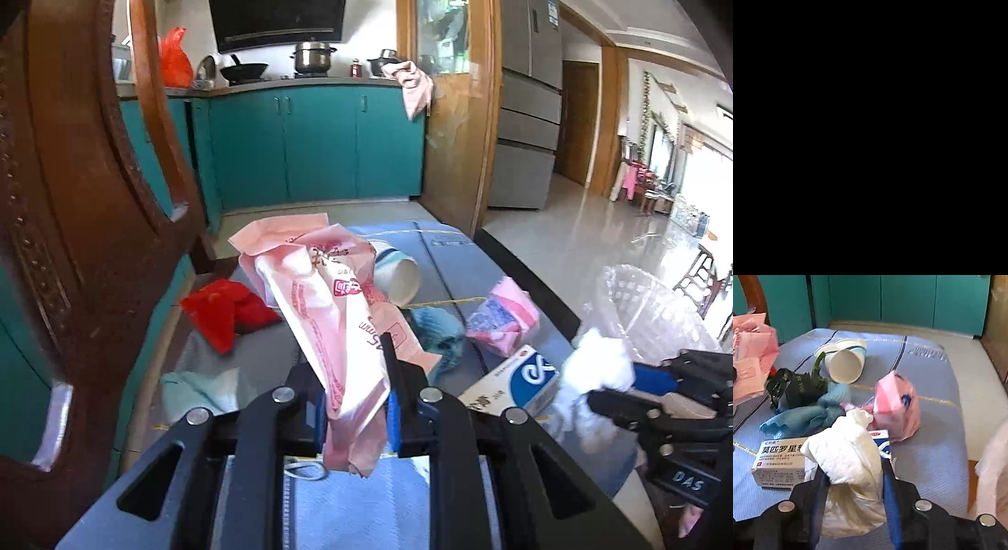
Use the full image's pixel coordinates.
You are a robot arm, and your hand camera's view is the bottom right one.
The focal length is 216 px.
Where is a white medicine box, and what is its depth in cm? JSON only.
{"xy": [780, 462], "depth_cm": 18.4}
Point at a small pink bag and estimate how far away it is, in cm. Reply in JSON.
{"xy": [895, 408], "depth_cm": 19.2}
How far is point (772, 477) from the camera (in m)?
0.182
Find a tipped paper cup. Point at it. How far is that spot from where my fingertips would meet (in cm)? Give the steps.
Where the fingertips would meet: pixel (857, 470), depth ≈ 12.9 cm
Tipped paper cup: pixel (845, 363), depth ≈ 29.9 cm
Ahead = object depth - fingertip depth = 29.9 - 12.9 = 17.0 cm
Right of the fingertips ≈ -1.7 cm
Down from the fingertips ≈ -10.4 cm
Distance = sqrt(ahead^2 + right^2 + down^2) = sqrt(17.0^2 + (-1.7)^2 + (-10.4)^2) = 20.0 cm
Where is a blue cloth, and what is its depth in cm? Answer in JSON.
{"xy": [806, 414], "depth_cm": 23.0}
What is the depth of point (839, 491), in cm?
10.6
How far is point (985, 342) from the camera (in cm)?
139.2
